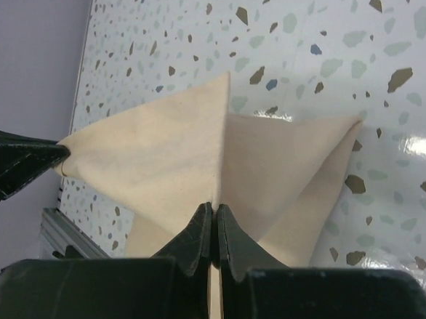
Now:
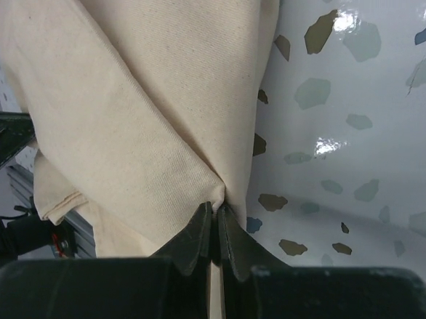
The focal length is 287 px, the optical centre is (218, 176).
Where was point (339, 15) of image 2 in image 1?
[365, 255]
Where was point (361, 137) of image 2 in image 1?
hidden
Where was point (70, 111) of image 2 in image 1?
hidden
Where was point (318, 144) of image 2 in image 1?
hidden
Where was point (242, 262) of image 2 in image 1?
on the gripper
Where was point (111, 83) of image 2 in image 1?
hidden
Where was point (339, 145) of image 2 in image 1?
hidden
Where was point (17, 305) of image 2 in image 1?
on the gripper
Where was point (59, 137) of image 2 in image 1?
hidden
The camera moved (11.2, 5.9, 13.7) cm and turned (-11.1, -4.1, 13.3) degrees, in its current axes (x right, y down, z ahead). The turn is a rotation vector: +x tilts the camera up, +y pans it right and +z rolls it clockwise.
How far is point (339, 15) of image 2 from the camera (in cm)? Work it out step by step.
Same point in image 1: (365, 255)
Lens distortion: small
With the camera's turn undone = (365, 255) rotated by (11.1, 4.1, -13.3) degrees = (396, 162)
Parallax in y = 162 − 15 = 147 px
Pixels from centre = 162 − 176 = -14 px
Depth = (focal length × move down − pixels from centre × move ahead) ÷ parallax = (287 × 5.9 − (-14) × 13.7) ÷ 147 = (1693.3 − (-191.8)) ÷ 147 = 1885.1 ÷ 147 = 12.8 cm
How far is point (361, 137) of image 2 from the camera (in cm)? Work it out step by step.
Same point in image 1: hidden, so can't triangulate
Depth ≈ 13.3 cm
